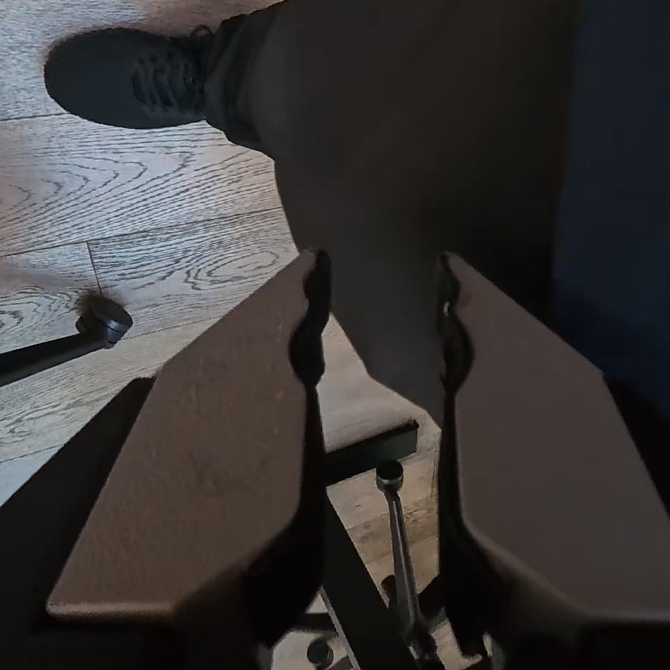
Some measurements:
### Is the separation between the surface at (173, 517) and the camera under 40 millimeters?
no

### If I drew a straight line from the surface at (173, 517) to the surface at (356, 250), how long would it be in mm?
146 millimeters

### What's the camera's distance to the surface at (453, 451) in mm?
82 millimeters

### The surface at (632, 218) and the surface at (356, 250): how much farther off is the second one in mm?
101 millimeters

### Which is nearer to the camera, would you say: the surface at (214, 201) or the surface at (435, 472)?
the surface at (214, 201)

